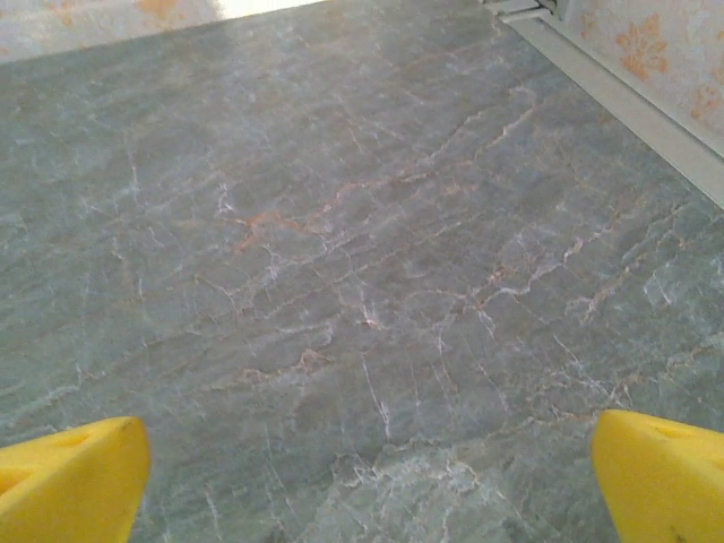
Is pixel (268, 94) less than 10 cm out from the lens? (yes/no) no
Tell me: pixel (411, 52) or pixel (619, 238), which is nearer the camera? pixel (619, 238)
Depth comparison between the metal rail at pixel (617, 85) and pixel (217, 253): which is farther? metal rail at pixel (617, 85)
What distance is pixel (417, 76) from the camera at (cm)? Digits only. 29.5
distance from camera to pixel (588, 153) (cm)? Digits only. 23.3
